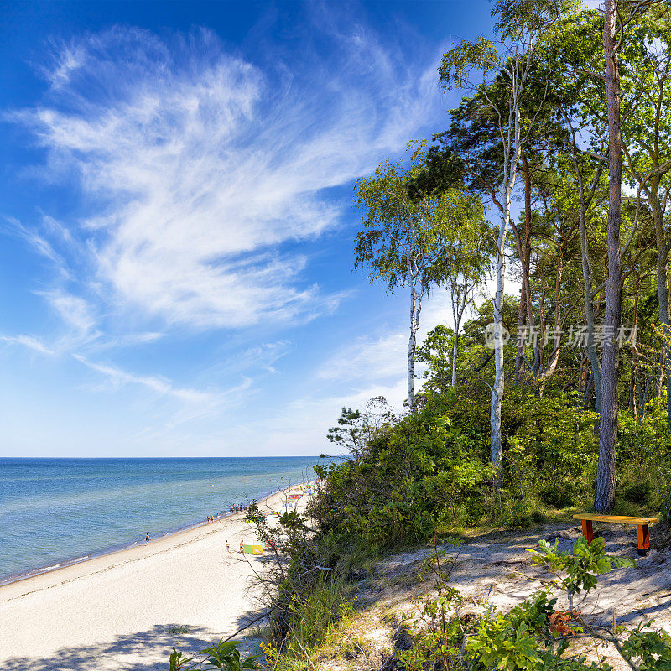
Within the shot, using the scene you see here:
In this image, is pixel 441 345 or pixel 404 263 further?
pixel 441 345

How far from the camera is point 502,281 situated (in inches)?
372

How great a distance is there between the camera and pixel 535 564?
6.57 feet

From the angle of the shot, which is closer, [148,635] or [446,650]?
[446,650]

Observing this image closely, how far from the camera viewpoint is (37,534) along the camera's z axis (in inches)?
1331

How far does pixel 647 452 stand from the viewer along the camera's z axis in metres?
8.87

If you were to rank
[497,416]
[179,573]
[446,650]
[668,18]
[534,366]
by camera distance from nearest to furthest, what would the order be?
[446,650] < [497,416] < [668,18] < [534,366] < [179,573]

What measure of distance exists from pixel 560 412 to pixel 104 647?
1229cm

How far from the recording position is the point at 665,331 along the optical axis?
10.6 metres

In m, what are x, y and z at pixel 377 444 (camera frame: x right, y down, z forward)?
(0.92, 2.42, 9.78)

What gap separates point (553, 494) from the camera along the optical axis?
8539 millimetres

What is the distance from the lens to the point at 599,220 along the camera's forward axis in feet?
45.8

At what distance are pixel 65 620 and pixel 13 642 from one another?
159 centimetres

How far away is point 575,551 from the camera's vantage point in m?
1.92

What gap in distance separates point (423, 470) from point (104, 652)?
29.7 ft

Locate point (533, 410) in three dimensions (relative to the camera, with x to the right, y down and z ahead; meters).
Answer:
(4.23, 1.61, 9.46)

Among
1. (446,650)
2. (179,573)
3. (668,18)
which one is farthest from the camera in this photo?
(179,573)

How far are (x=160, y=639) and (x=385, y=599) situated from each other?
26.8 feet

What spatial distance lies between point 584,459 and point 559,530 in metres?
2.67

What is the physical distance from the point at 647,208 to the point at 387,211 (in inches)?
329

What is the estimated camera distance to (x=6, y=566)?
24656 millimetres

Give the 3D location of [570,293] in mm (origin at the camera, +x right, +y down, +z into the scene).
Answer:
(10068, -1813, 18906)

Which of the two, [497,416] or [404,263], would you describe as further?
[404,263]
